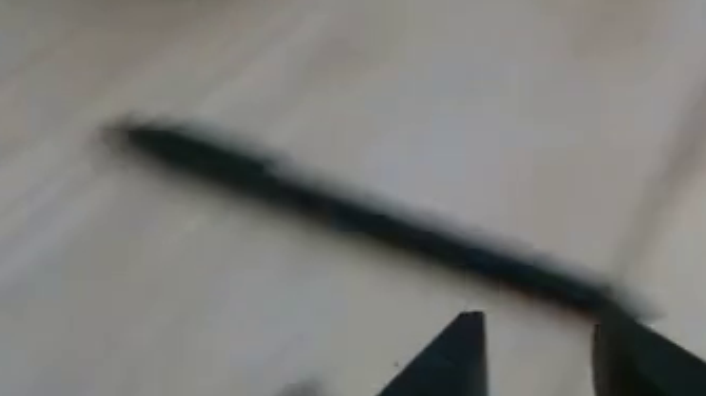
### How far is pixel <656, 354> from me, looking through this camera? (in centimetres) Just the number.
8.1

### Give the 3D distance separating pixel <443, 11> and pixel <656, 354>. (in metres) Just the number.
0.175

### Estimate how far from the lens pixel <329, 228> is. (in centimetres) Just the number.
18.1

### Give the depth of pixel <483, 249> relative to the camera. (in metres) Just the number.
0.181

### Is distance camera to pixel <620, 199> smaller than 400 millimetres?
yes

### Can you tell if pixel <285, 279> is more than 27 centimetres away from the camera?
no

